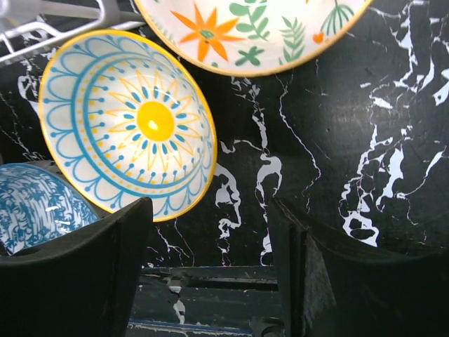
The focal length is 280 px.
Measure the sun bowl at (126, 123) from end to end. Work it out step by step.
Real size ≈ 12.1 cm
Opposite edges: (78, 36), (178, 216)
Size in the image = sqrt((178 - 78)^2 + (216 - 36)^2) = 206 px
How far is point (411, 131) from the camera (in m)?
0.18
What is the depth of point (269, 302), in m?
0.28
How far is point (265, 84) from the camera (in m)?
0.19
